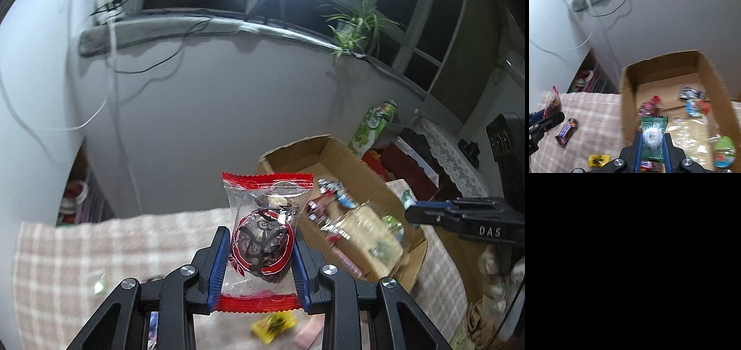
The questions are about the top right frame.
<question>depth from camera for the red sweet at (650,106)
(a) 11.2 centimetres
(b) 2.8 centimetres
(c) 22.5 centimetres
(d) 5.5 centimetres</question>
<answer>c</answer>
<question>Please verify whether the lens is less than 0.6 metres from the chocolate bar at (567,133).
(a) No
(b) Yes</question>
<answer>b</answer>
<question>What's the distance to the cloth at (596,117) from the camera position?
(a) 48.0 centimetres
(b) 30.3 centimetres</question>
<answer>b</answer>
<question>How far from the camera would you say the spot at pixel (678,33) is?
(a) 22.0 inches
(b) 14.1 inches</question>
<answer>a</answer>
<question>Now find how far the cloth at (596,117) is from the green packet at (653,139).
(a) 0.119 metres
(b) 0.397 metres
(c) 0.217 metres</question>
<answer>c</answer>
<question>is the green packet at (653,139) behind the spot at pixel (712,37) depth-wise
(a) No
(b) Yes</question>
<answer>a</answer>
